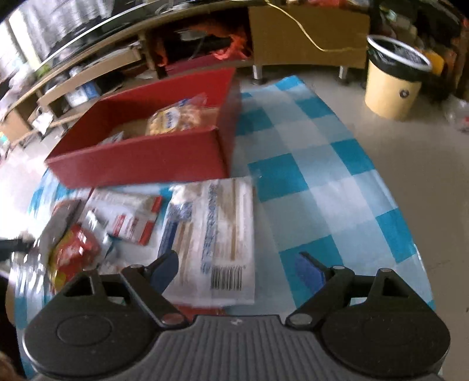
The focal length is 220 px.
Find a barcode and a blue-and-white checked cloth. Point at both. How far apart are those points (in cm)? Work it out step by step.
Barcode: pixel (227, 278), depth ≈ 16.1 cm
Blue-and-white checked cloth: pixel (324, 201), depth ≈ 22.0 cm
Offset across the image ≈ 11.7 cm
Depth offset = 22.0 - 16.1 = 5.9 cm
Distance = sqrt(offset across the image^2 + depth offset^2) = sqrt(11.7^2 + 5.9^2) = 13.1 cm
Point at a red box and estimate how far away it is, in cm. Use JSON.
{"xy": [198, 154], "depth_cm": 21.3}
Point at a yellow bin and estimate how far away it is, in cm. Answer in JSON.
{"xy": [398, 68], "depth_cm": 44.5}
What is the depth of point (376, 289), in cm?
6.4
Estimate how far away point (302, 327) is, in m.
0.05
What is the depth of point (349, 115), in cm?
67.8
